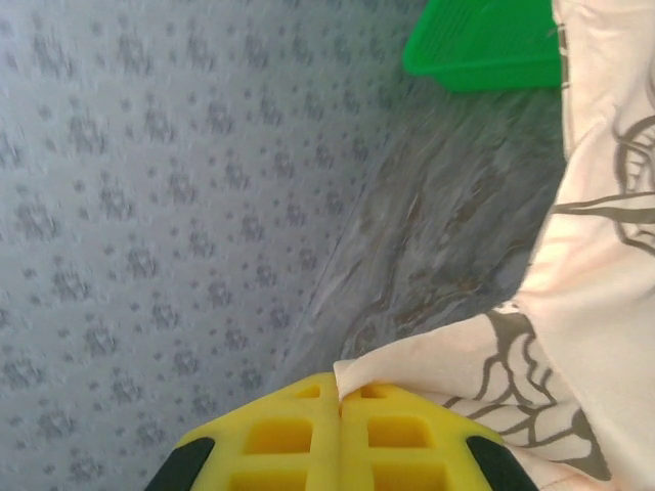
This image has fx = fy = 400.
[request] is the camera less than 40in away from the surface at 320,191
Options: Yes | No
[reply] Yes
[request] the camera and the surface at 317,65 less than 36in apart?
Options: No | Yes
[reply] Yes
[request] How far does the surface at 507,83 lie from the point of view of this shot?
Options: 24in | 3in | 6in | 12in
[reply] 24in
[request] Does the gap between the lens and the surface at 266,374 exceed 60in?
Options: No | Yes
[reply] No
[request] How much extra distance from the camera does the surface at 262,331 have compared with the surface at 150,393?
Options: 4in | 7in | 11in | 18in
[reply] 4in
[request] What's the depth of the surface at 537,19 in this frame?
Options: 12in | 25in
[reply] 25in
